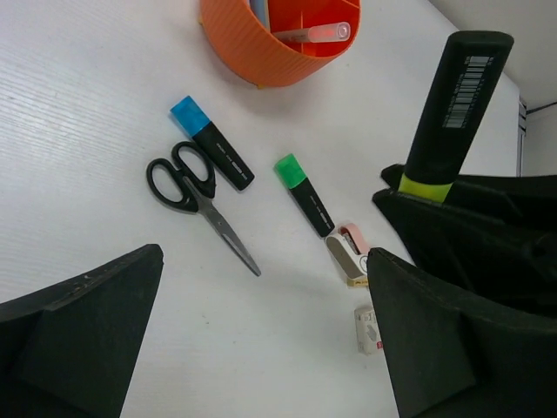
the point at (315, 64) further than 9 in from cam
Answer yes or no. Yes.
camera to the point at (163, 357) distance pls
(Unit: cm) 30 cm.
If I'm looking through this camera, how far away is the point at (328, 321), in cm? 41 cm.
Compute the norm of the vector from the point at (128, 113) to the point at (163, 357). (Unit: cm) 22 cm.
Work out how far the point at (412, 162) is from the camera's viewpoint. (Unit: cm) 18 cm.
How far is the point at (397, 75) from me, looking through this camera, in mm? 518 mm.
